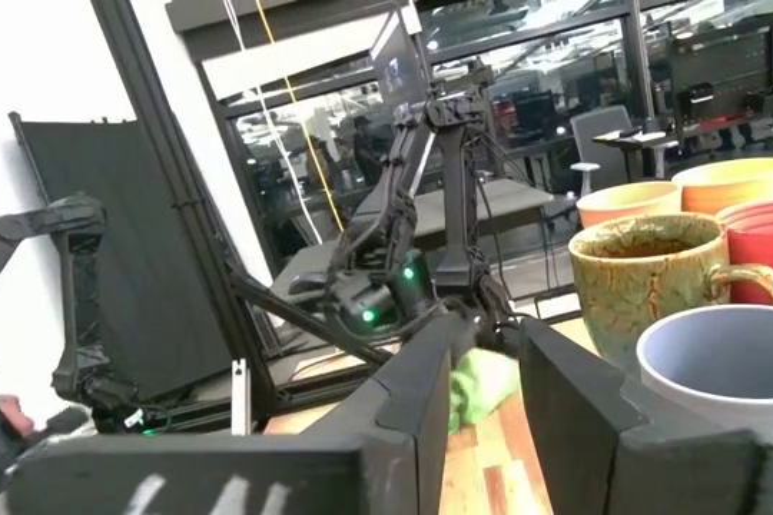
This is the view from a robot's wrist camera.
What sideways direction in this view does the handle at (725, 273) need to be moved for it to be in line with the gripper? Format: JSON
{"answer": "left"}
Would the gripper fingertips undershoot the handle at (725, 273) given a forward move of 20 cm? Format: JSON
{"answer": false}
